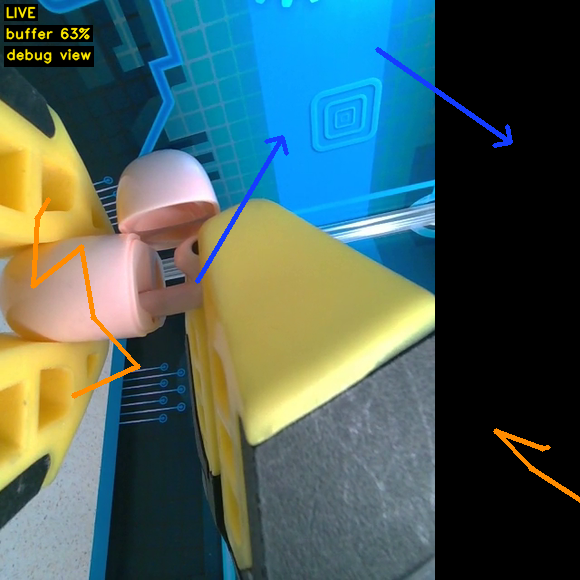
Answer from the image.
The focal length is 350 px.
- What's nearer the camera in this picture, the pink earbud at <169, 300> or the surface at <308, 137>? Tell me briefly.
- The pink earbud at <169, 300> sits closer.
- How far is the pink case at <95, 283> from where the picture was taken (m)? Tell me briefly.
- Depth: 0.062 m.
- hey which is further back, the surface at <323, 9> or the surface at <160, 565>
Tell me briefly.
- It would be the surface at <160, 565>.
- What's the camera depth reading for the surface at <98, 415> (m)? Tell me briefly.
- 0.644 m or so.
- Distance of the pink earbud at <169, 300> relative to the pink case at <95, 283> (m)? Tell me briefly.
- Somewhere around 0.014 m.
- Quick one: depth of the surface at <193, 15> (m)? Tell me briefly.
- Roughly 0.471 m from the viewpoint.
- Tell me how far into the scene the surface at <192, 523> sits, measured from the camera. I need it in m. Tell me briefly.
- Close to 0.598 m.
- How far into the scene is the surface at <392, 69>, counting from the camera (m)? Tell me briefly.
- Roughly 0.543 m.
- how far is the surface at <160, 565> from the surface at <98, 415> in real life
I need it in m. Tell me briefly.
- It comes to 0.267 m.
